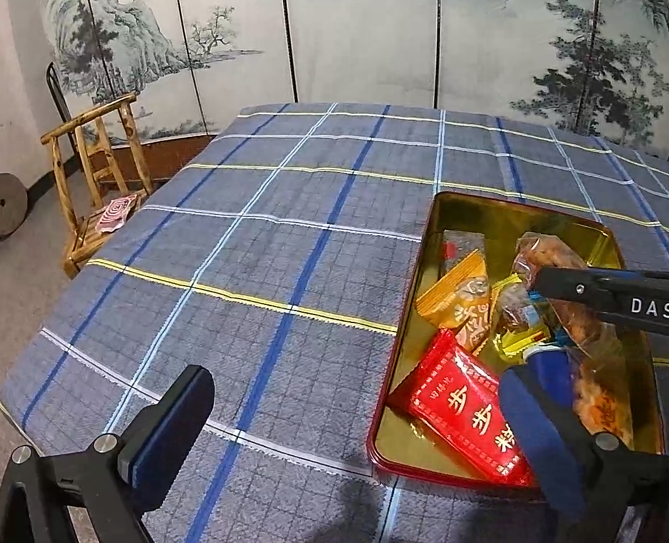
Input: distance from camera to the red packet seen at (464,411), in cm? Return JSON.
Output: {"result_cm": 18.5}
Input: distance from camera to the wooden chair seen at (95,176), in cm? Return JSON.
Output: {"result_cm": 102.2}
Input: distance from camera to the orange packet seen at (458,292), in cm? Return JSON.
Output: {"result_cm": 22.5}
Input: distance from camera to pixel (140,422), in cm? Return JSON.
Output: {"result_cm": 7.7}
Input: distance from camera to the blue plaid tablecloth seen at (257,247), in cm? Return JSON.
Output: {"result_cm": 33.8}
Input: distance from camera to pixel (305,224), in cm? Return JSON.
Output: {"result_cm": 35.7}
